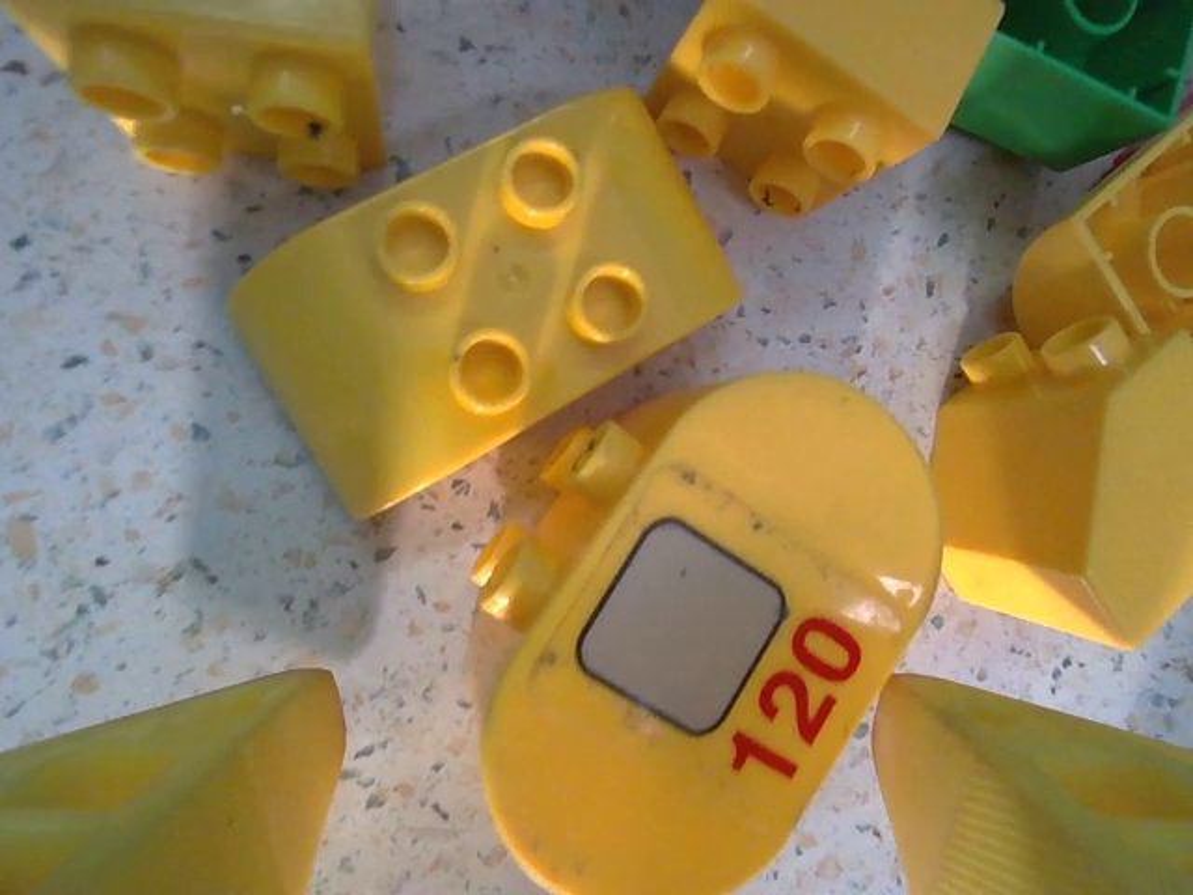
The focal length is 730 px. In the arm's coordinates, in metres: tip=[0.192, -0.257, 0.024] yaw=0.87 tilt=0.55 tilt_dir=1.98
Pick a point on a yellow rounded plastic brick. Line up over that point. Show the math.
Yellow rounded plastic brick: at (718, 592)
Going straight down, the gripper lands at: (606, 713)
Gap right in the picture ~ 0.007 m
Gap up in the picture ~ 0.019 m
Picture right, in the arm's axes = (cos(yaw), sin(yaw)) = (cos(0.87), sin(0.87)) = (0.645, 0.764)
Picture up, in the arm's axes = (-sin(yaw), cos(yaw)) = (-0.764, 0.645)
Move = gap right * picture right + gap up * picture up = 0.007 * (0.645, 0.764) + 0.019 * (-0.764, 0.645) = (-0.010, 0.018) m
Target = tip + move = (0.192, -0.257) + (-0.010, 0.018) = (0.182, -0.239) m
Length of the move = sqrt((-0.010)**2 + 0.018**2) = 0.021 m
Lined up before moving (within 0.02 m)? 0.021 >= 0.02, so no
